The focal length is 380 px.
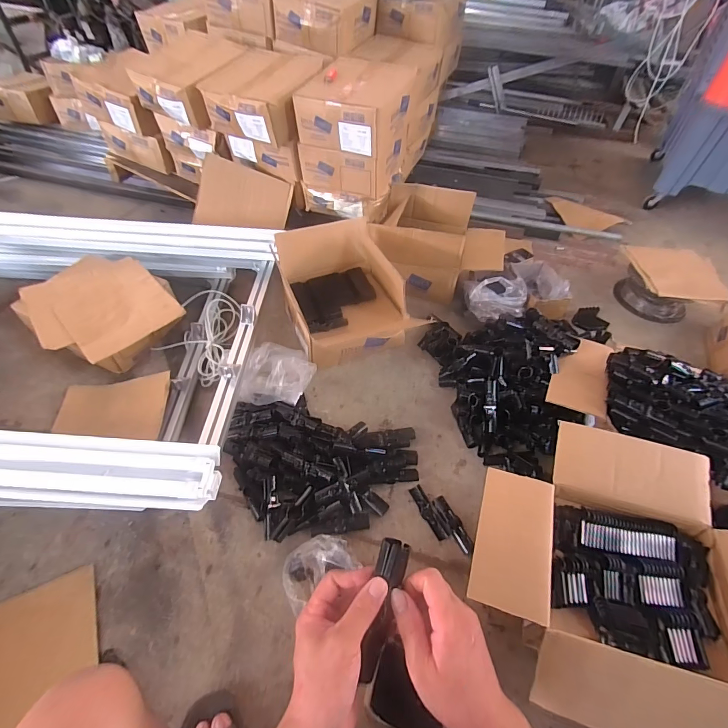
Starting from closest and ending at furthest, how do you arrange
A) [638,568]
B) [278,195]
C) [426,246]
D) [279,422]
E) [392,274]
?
[638,568] → [279,422] → [392,274] → [426,246] → [278,195]

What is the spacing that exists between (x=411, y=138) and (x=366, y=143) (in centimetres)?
44.3

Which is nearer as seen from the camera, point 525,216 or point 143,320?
point 143,320

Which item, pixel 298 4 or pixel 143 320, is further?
pixel 298 4

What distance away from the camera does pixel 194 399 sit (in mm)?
1046

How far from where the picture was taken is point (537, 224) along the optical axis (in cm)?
165.2

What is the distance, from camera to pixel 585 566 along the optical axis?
72.3cm

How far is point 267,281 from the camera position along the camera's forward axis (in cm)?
114.6

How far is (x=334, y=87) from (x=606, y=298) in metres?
1.190

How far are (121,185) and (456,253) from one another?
1469 mm

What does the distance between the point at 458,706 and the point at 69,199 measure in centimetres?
225.3

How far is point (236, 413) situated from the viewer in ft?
3.253

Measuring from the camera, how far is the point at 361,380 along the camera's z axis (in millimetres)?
1118

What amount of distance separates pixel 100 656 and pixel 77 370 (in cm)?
72.7

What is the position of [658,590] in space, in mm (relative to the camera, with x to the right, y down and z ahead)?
(540, 415, 699)

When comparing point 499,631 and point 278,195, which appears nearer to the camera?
point 499,631

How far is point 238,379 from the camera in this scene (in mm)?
927

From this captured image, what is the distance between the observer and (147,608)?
75.8cm

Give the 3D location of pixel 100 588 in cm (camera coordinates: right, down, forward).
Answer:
(-53.4, 45.4, 77.3)

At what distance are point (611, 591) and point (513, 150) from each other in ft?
8.064

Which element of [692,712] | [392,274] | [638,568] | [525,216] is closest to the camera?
[692,712]

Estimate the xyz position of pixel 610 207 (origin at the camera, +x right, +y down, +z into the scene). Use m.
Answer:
(1.241, -0.789, 1.927)

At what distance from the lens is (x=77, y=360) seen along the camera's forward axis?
1.104 m
